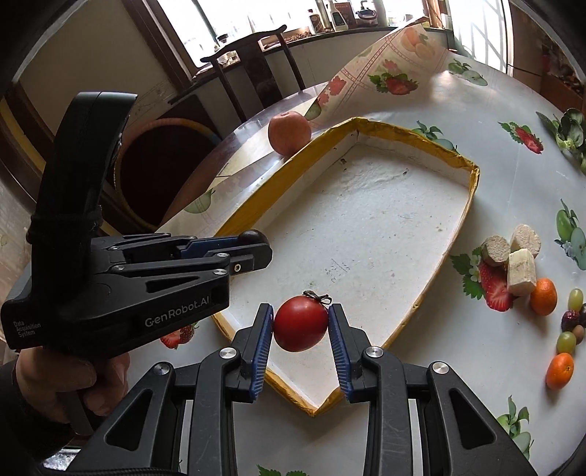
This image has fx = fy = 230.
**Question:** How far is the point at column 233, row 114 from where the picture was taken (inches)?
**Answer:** It's roughly 40.3 inches from the lens.

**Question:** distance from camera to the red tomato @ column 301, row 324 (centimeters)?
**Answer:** I'd say 11.1 centimeters.

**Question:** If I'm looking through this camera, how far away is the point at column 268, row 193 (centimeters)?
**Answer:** Roughly 24.8 centimeters from the viewpoint.

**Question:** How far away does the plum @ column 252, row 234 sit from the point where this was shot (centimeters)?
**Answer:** Looks like 17.8 centimeters.

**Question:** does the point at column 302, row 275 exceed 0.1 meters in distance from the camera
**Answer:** Yes.

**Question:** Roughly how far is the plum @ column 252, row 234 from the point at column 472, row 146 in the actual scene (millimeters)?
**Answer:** 313 millimeters or so.

